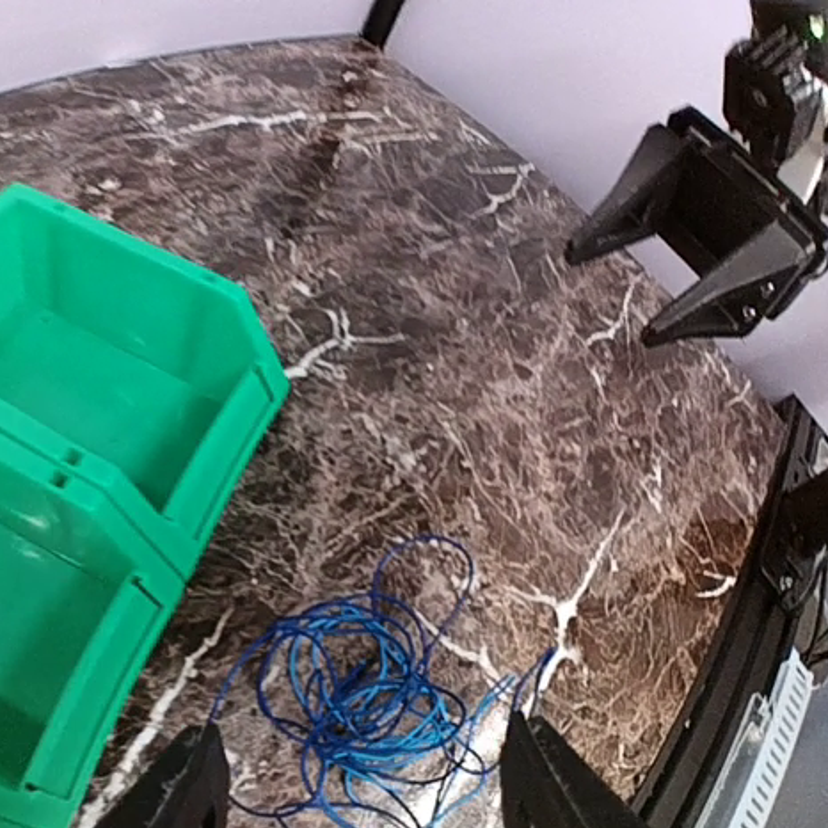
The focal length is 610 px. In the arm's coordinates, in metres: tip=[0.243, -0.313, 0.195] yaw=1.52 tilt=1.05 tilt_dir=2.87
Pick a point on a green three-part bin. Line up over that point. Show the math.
Green three-part bin: at (32, 430)
Going straight down, the gripper lands at: (220, 770)
Error right in the picture ≈ -0.092 m
Error up in the picture ≈ 0.107 m
Picture right, in the arm's axes = (cos(yaw), sin(yaw)) = (cos(1.52), sin(1.52)) = (0.051, 0.999)
Picture up, in the arm's axes = (-sin(yaw), cos(yaw)) = (-0.999, 0.051)
Move = error right × picture right + error up × picture up = -0.092 × (0.051, 0.999) + 0.107 × (-0.999, 0.051) = (-0.112, -0.086) m
Goal = tip + move = (0.243, -0.313) + (-0.112, -0.086) = (0.131, -0.399) m
Length of the move = √((-0.112)² + (-0.086)²) = 0.141 m
Lined up already (within 0.02 m)? 0.141 ≥ 0.02, so no
